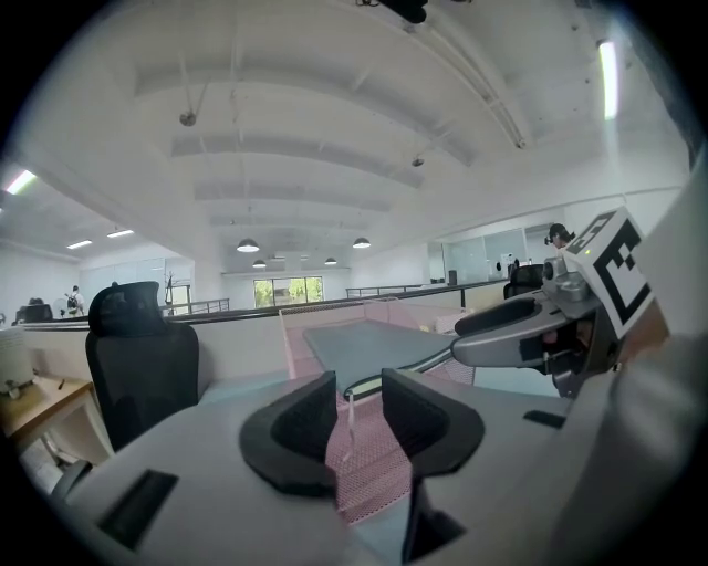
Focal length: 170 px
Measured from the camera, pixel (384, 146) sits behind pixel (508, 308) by 237 cm.
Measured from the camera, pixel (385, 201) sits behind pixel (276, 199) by 83 cm.
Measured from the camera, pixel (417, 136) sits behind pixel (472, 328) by 206 cm.
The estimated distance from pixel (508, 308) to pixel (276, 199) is 438 cm.
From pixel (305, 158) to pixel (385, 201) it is 239 cm.
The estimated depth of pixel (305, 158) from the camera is 264 cm.
